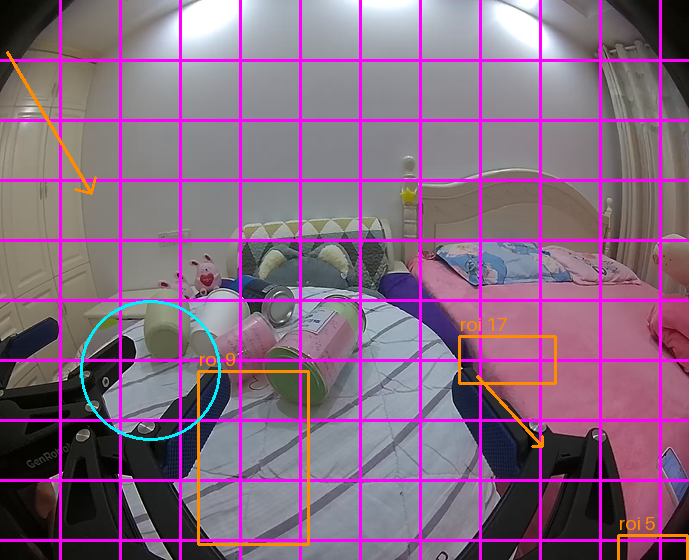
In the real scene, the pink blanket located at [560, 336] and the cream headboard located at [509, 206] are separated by 36.5 in, point to point.
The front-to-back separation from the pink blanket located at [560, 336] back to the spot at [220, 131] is 21.9 in.
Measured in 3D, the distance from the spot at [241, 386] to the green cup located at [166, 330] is 5.1 in.
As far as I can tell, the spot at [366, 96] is 40.6 in from the camera.
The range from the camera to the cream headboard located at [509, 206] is 46.3 in.
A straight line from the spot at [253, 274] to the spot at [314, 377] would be 38.0 in long.
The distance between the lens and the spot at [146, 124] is 40.4 in.
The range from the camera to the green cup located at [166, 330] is 11.3 in.
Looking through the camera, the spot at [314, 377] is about 8.5 in away.
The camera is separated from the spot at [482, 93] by 38.6 in.
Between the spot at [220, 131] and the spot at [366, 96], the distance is 29.8 in.
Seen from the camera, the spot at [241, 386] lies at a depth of 10.4 in.
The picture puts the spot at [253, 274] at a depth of 43.4 in.
